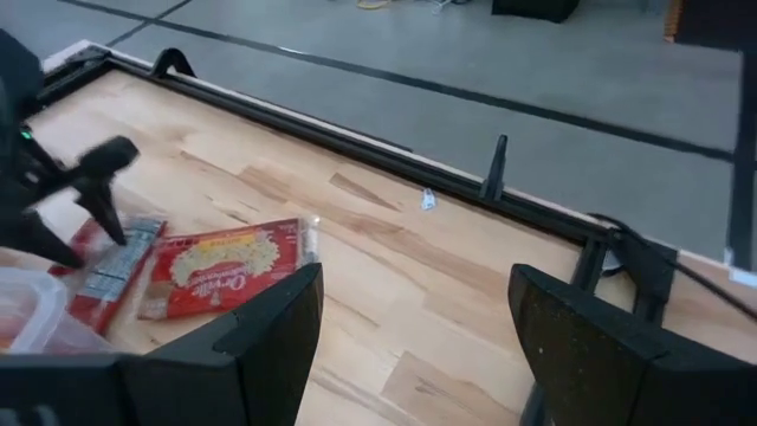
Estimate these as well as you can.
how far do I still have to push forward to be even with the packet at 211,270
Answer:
Still 10.6 inches.
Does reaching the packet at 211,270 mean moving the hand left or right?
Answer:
Confirmed: left.
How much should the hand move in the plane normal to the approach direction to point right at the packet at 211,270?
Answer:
Move 7.7 inches left and 5.6 inches down.
